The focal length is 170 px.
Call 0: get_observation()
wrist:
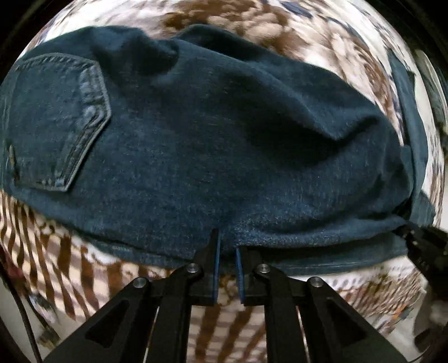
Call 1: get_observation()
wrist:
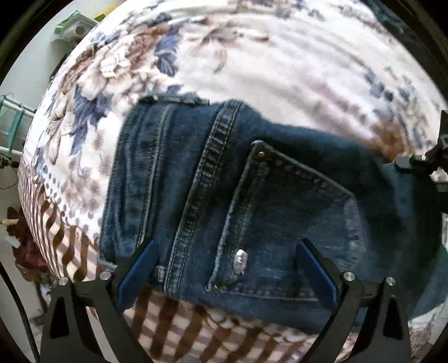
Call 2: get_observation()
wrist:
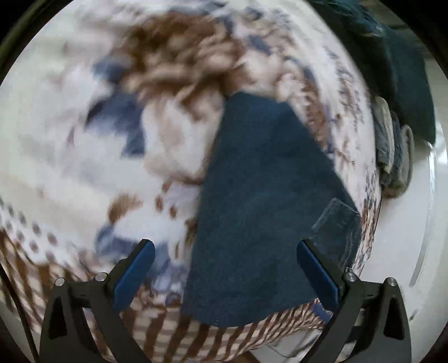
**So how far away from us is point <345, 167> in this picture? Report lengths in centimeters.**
29.7 centimeters

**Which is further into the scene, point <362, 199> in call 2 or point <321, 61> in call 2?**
point <362, 199> in call 2

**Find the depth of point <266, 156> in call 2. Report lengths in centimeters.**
17.4 centimeters

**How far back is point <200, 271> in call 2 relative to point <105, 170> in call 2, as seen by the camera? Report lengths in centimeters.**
4.1 centimeters

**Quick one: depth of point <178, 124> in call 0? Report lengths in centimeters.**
13.5 centimeters

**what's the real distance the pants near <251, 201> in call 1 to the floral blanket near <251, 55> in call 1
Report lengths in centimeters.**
18.4 centimeters

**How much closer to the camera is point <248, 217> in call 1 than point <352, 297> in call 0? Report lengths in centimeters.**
2.7 centimeters

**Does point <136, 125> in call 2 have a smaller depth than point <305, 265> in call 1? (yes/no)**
no

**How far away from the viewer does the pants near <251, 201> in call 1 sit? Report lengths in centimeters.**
10.9 centimeters

